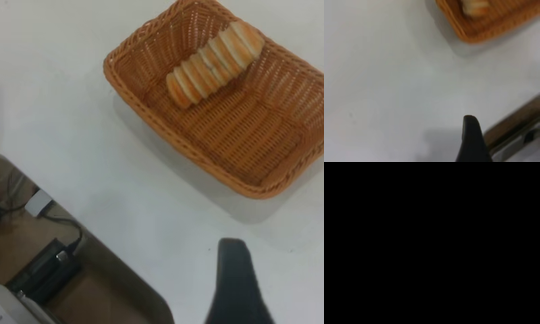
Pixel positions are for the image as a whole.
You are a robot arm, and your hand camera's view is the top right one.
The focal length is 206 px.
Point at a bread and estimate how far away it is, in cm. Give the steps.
Location: (474, 6)
Opposite edges: (462, 8), (486, 8)
Size in the image = 486 - 462 = 24 px
Actual size ≈ 5.2 cm
Depth = focal length * actual size / size in the image = 206 * 5.2 / 24 = 44.6 cm
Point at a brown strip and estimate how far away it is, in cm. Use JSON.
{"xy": [513, 125], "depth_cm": 130.8}
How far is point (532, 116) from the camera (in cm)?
131.0
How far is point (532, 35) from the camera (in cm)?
48.5
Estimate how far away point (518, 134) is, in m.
0.973
